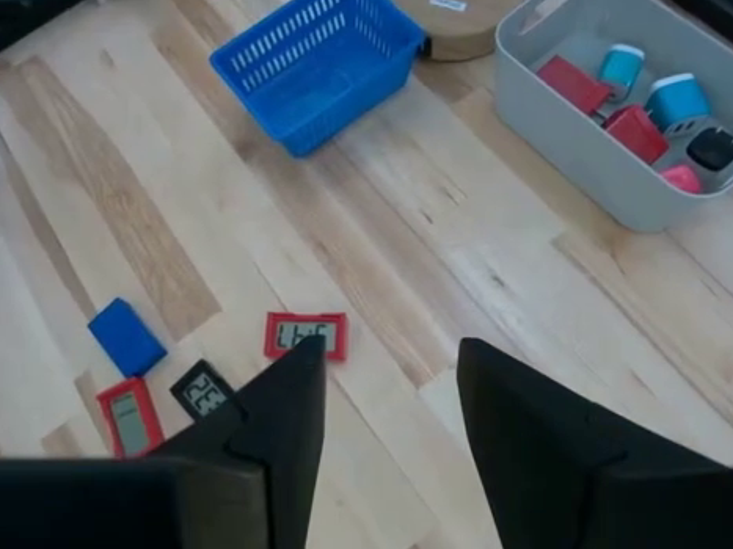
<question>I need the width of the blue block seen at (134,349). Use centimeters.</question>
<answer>3.5 cm</answer>
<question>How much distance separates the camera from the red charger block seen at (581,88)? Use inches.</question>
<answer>16.1 in</answer>
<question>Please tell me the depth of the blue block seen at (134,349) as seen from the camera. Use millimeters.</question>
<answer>401 mm</answer>
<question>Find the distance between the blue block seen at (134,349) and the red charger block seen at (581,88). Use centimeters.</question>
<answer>41.4 cm</answer>
